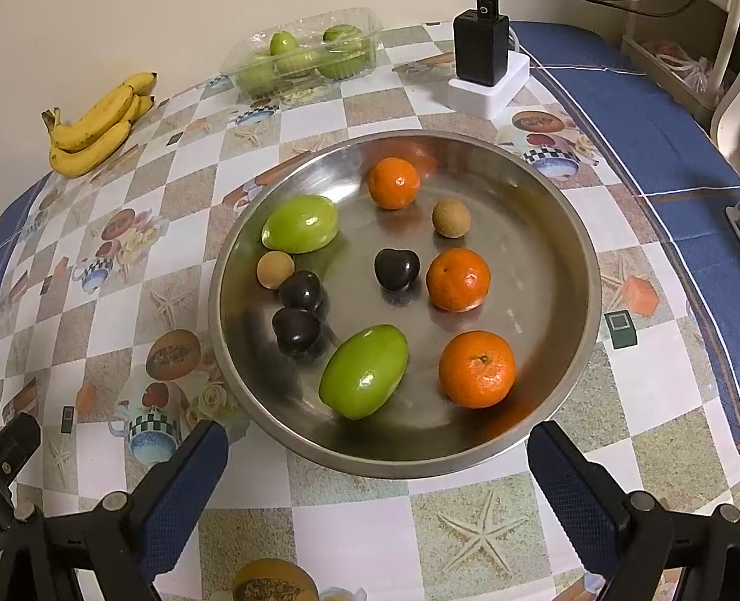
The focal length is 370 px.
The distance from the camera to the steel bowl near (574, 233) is 7.5 inches.
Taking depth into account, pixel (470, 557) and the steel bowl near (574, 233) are 7.5 inches apart.
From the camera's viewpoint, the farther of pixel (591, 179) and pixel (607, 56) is pixel (607, 56).
